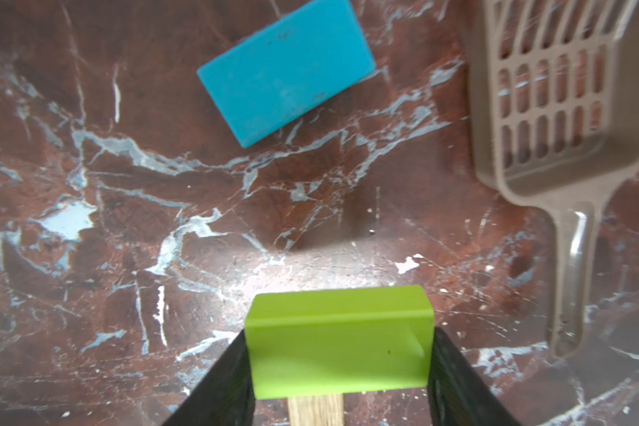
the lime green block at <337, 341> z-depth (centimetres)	8.2
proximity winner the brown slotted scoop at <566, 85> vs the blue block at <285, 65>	blue block
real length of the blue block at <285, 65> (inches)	2.4
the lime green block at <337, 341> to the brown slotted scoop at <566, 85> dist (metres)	0.157
